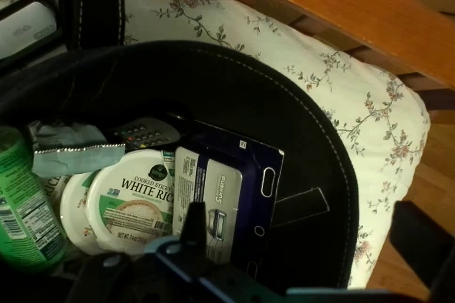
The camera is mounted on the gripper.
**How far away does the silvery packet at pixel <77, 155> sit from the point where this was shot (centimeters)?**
Approx. 34.4 centimeters

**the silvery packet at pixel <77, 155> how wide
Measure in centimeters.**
Approx. 5.4 centimeters

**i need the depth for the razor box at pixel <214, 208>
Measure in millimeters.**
Approx. 360 millimeters

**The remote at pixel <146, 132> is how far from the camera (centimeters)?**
Approx. 36.5 centimeters

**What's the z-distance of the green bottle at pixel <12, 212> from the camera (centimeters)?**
Approx. 33.2 centimeters

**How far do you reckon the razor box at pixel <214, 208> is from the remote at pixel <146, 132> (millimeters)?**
Approx. 108 millimeters

